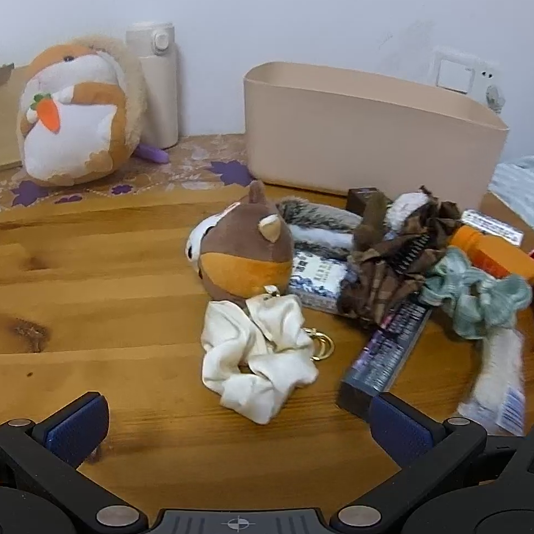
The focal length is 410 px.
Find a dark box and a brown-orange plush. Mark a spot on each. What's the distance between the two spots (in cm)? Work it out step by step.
Dark box: at (389, 351), depth ≈ 23.0 cm
Brown-orange plush: at (246, 252), depth ≈ 24.2 cm
Gap across the image ≈ 10.2 cm
Depth gap = 24.2 - 23.0 = 1.2 cm
Total distance = sqrt(gap across the image^2 + depth gap^2) = sqrt(10.2^2 + 1.2^2) = 10.3 cm
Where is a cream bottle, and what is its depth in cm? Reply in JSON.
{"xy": [155, 82], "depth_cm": 46.5}
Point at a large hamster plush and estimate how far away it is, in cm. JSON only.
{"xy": [76, 115], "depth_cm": 37.2}
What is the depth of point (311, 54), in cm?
52.5
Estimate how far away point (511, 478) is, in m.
0.06
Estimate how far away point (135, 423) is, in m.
0.22
